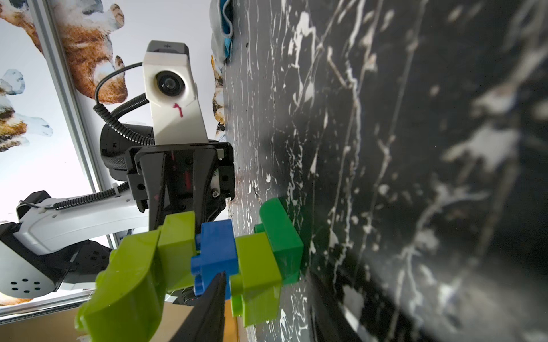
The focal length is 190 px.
Q1. Would tapping the lime green lego brick at <120, 315> from the left move it closer to the middle of the image?
A1. yes

Q2. Does a tool sliding straight from the lime green lego brick at <120, 315> to the blue brick at <215, 260> move toward the image's right edge?
A2. yes

Q3. If y grows downward from the top of the photo, does the lime green lego brick at <120, 315> have a bigger y than the blue brick at <215, 260>?
A3. yes

